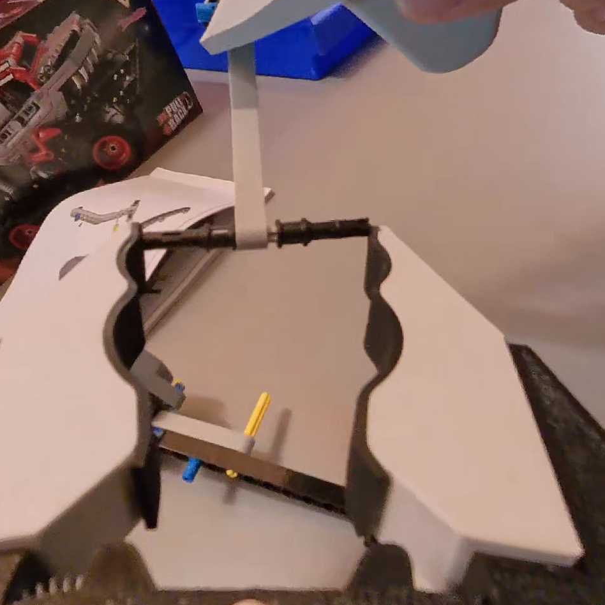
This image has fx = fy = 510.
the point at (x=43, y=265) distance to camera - 0.332 metres
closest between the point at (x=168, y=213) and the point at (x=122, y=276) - the point at (x=122, y=276)
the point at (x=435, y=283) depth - 0.112 metres
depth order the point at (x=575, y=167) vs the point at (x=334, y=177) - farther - the point at (x=334, y=177)
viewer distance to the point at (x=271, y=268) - 0.301 metres
